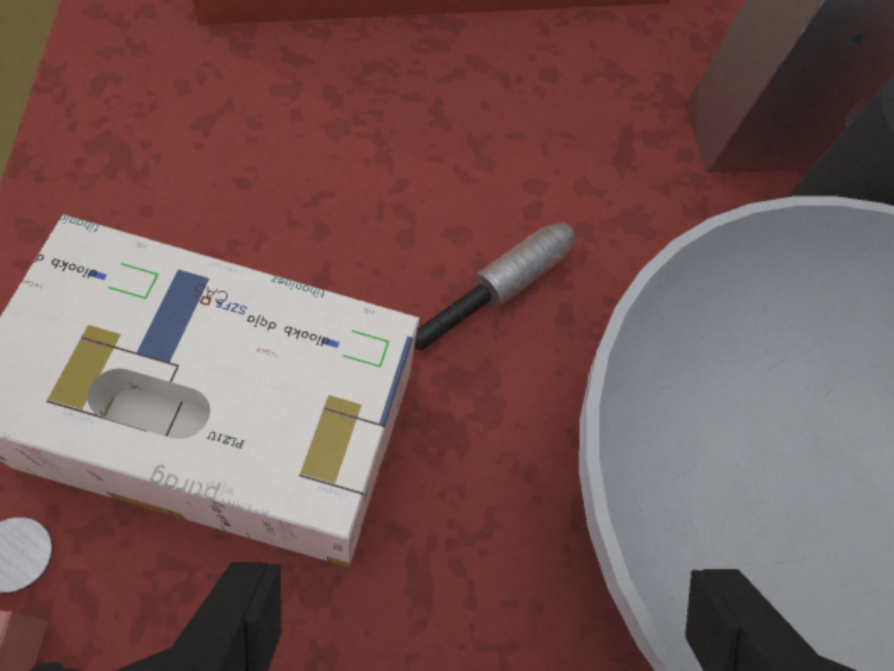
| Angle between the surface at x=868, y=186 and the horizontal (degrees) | 90 |
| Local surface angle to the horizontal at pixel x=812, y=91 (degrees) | 90 |
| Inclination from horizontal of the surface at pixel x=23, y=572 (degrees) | 0 |
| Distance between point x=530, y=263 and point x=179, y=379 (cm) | 11.4 |
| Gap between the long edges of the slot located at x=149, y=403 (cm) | 1.3 |
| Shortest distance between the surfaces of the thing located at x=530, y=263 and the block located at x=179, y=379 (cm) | 0.7 |
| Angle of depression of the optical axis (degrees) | 64 |
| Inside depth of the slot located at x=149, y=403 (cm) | 1.4 |
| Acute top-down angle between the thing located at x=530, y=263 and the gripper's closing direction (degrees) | 41 |
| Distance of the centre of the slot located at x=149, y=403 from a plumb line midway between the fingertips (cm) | 8.7 |
